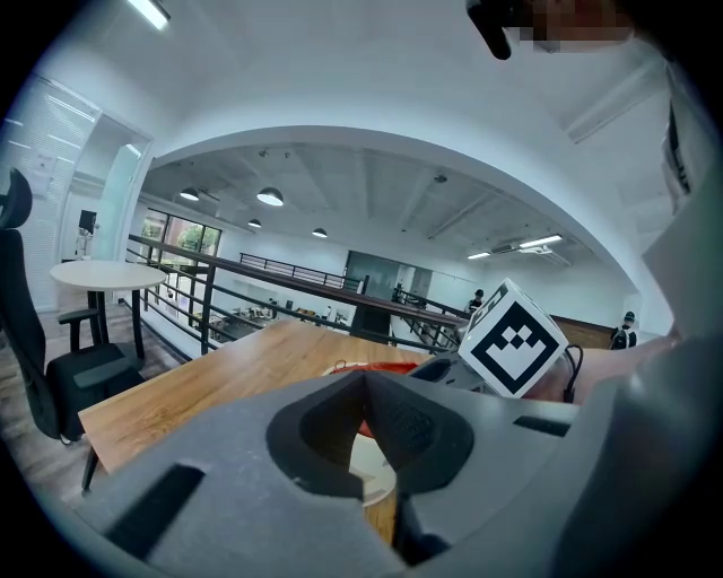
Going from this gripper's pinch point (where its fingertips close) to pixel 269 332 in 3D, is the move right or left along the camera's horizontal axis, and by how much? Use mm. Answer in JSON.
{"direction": "left", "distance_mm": 436}

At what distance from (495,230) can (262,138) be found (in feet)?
18.74

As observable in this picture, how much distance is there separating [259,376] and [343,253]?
654.8cm

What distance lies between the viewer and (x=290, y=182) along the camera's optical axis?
4.49 m

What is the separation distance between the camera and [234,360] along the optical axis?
17.84 inches

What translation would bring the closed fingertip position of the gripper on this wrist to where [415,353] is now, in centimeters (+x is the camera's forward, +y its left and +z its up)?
(82.2, -31.1, -34.4)

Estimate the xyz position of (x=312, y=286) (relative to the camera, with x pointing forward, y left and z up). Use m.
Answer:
(1.110, 0.320, -0.001)

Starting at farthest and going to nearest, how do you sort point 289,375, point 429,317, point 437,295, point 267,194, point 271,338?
point 437,295, point 267,194, point 429,317, point 271,338, point 289,375

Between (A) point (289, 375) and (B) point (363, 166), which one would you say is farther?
(B) point (363, 166)

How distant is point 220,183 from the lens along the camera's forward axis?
4083mm

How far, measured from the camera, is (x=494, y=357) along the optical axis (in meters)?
0.10

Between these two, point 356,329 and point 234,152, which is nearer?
point 356,329

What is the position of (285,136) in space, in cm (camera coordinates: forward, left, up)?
(111.4, 64.6, 129.4)

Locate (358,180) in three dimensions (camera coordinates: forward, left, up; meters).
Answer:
(3.993, 0.046, 2.741)

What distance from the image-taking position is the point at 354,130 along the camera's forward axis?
0.99 m

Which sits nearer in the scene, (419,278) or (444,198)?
(444,198)

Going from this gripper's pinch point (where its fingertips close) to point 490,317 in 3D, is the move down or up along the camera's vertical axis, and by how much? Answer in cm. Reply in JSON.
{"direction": "up", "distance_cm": 2.8}

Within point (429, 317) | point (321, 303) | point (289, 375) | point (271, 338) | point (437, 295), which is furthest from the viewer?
point (321, 303)

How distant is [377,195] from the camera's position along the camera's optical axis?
462.1 centimetres

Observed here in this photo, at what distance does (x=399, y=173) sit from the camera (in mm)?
3356

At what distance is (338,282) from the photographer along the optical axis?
6965mm

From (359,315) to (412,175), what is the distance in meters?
3.62

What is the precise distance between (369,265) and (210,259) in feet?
19.49

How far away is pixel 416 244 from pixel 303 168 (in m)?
4.72

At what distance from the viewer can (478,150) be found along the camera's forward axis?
0.93 m

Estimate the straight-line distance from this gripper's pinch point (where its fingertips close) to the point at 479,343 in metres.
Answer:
0.09

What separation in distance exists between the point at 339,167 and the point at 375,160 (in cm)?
96.8
